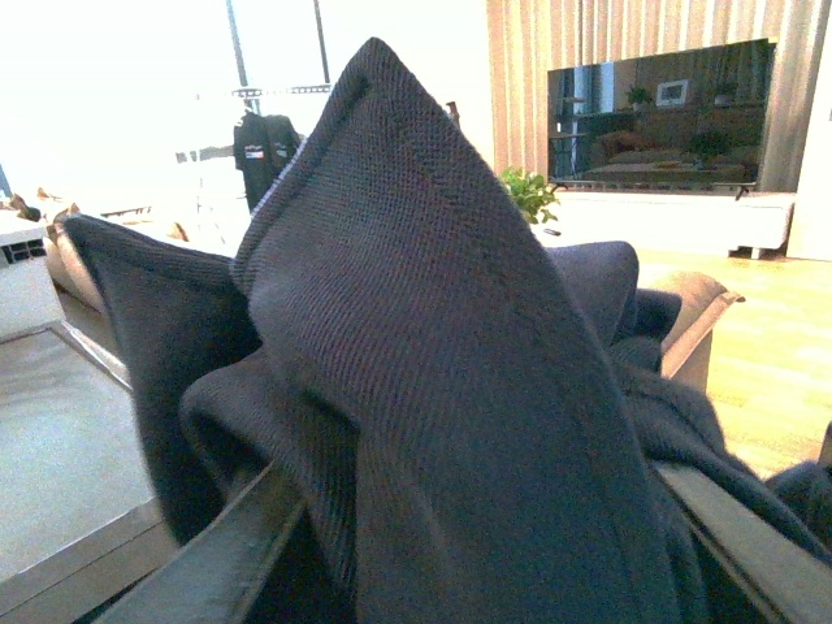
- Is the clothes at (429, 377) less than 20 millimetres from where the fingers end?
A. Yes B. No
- B. No
